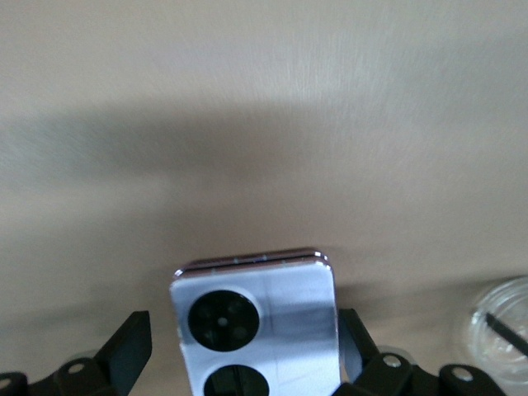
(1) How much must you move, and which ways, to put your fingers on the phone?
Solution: 0.007 meters to the right, then 0.009 meters up, then 0.017 meters back
